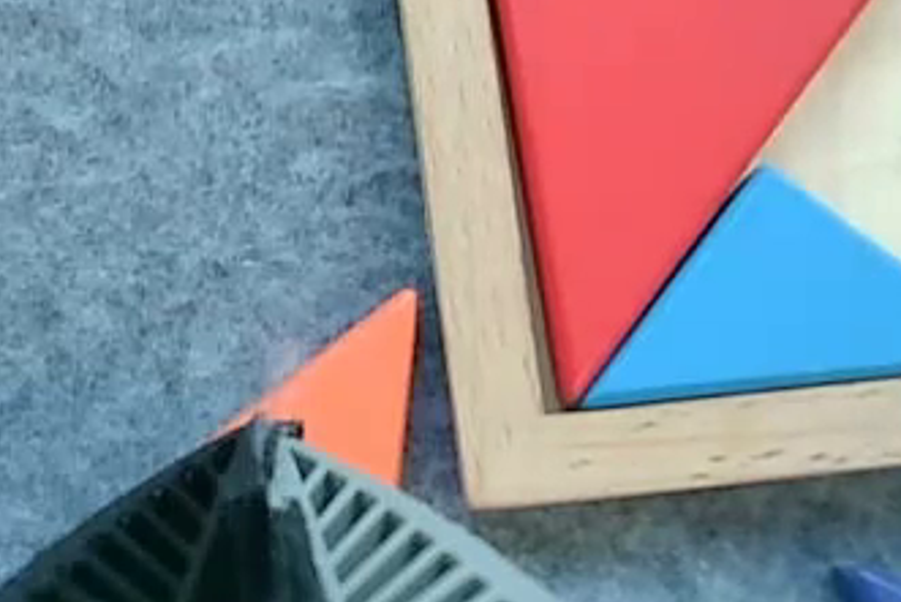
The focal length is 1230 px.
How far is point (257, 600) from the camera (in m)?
0.121
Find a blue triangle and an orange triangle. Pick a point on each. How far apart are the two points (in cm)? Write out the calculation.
Blue triangle: pixel (790, 298), depth: about 13.3 cm
Orange triangle: pixel (347, 399), depth: about 13.4 cm
Offset in the image plane: about 4.9 cm
Depth offset = 13.4 - 13.3 = 0.1 cm
Distance = sqrt(offset in the image plane^2 + depth offset^2) = sqrt(4.9^2 + 0.1^2) = 4.9 cm
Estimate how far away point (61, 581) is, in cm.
10.1
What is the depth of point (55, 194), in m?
0.149
